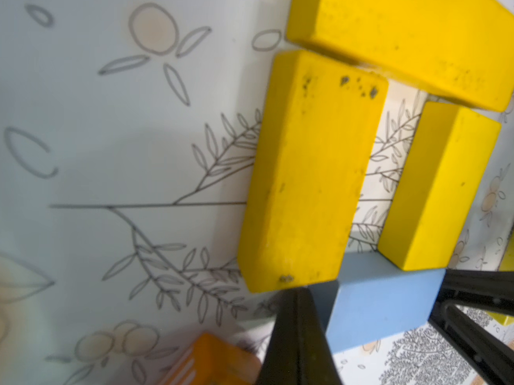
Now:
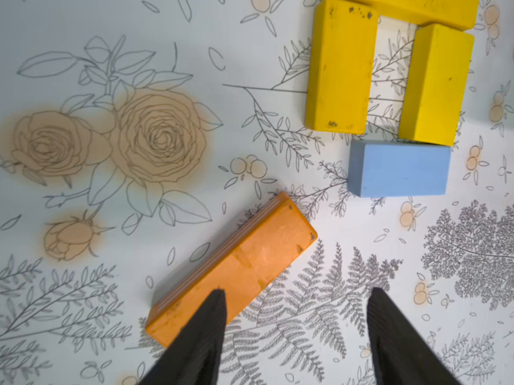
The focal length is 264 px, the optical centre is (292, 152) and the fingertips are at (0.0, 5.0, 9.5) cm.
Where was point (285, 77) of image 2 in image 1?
[205, 180]
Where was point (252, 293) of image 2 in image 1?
out of view
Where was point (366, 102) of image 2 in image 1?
[347, 232]
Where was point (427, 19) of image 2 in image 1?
[450, 95]
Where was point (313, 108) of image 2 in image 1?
[254, 251]
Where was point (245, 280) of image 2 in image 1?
out of view
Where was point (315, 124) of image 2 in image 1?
[255, 278]
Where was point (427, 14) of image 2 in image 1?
[456, 92]
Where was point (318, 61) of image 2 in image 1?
[271, 174]
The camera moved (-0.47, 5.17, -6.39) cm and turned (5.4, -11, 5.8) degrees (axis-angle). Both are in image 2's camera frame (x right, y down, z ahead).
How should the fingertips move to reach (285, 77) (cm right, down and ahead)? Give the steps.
In image 1: (205, 180)
Lens distortion: small
Corrected for the turn = (205, 180) rotated by (-5.4, 11, -5.8) degrees = (262, 210)
Shift in y = 210 - 77 = 133 px
Pixels from centre = 210 - 152 = 58 px
Depth = (focal length * move down - pixels from centre * move ahead) / shift = (264 * 5.17 - 58 * (-6.39)) / 133 = (1364.88 - (-370.62)) / 133 = 1735.5 / 133 = 13.0 cm
Right of the camera: about -0.3 cm
Down from the camera: about -3.5 cm
Offset = (right, down, depth) - fingertips = (-0.3, -3.5, 13.0) - (0.0, 5.0, 9.5) = (-0.3, -8.5, 3.5) cm
Would closing now pinch that exact spot? no
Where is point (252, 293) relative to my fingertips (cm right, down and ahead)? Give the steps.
In image 1: out of view, so can't triangulate
Depth by eye: about 13.3 cm
Right of the camera: about -2.0 cm
Down from the camera: about 6.7 cm
Offset = (right, down, depth) - fingertips = (-2.0, 6.7, 13.3) - (0.0, 5.0, 9.5) = (-2.0, 1.7, 3.8) cm
Would closing now pinch that exact spot? no
